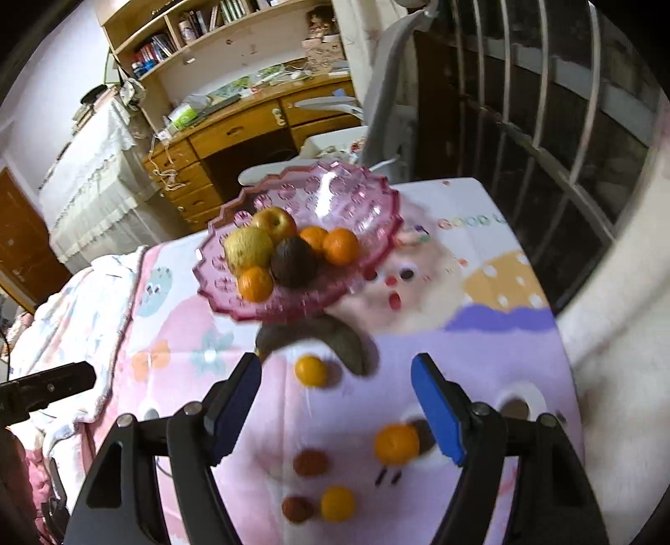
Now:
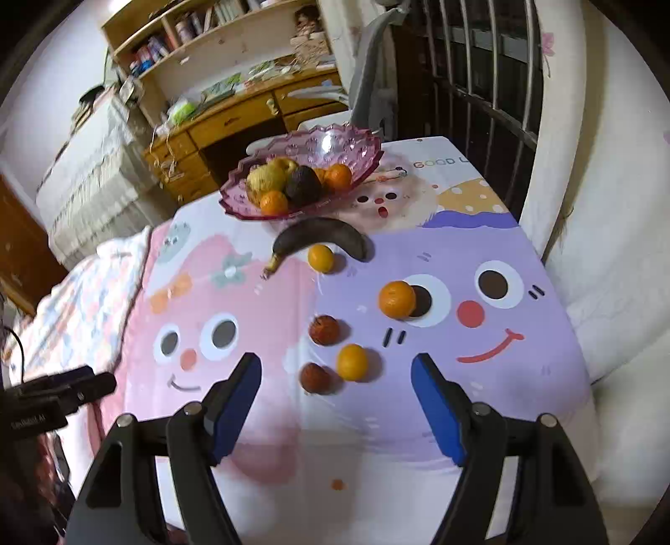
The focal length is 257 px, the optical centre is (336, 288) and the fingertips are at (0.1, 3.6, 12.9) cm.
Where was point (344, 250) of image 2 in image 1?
[340, 358]
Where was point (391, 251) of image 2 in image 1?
[399, 364]
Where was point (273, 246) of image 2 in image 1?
[256, 338]
